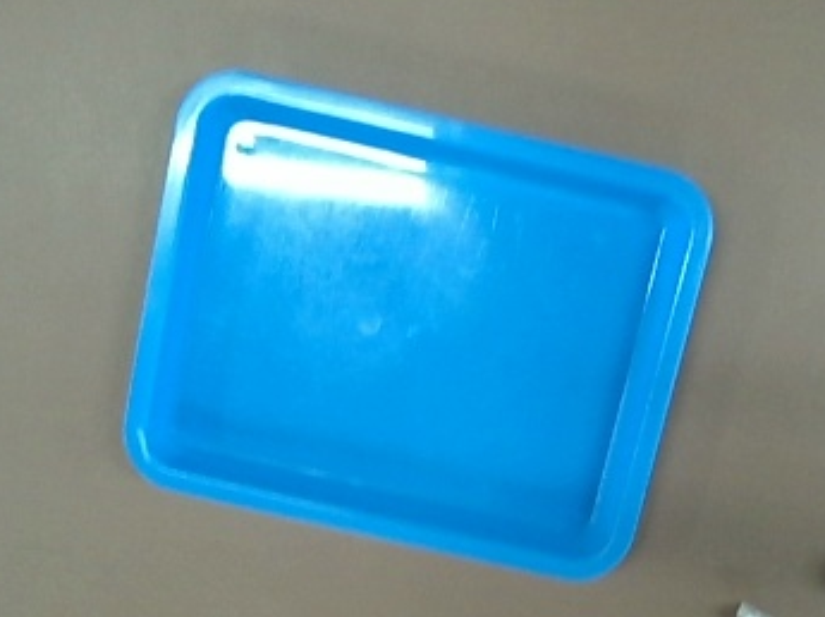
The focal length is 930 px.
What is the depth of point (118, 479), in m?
0.623
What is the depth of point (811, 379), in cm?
60.4
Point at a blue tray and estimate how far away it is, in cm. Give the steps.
Position in the image: (417, 331)
Opposite edges: (148, 268), (673, 387)
Apparent size = sqrt((673 - 148)^2 + (387 - 268)^2) = 538 px
Actual size: about 33.4 cm
Distance = focal length * actual size / apparent size = 930 * 33.4 / 538 = 57.7 cm
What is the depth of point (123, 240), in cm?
59.8
